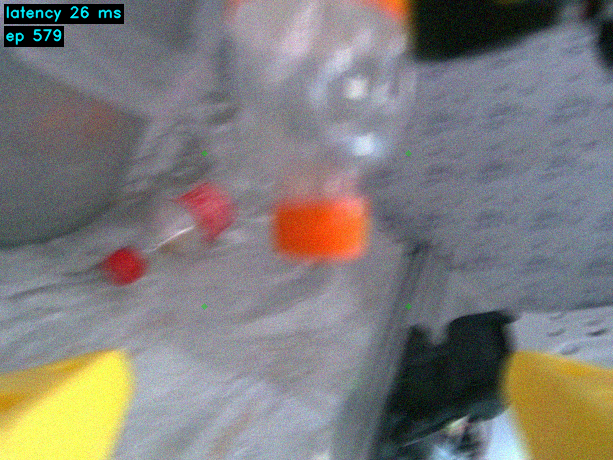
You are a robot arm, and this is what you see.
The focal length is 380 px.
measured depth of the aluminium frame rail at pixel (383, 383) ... 17.4 in.
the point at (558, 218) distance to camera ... 23.1 in.
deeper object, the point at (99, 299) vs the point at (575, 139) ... The point at (575, 139).
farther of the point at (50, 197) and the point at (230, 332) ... The point at (230, 332).
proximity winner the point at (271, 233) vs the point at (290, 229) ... The point at (290, 229).
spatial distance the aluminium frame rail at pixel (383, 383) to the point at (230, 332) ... 7.8 in.
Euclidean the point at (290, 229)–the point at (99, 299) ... 11.1 in.
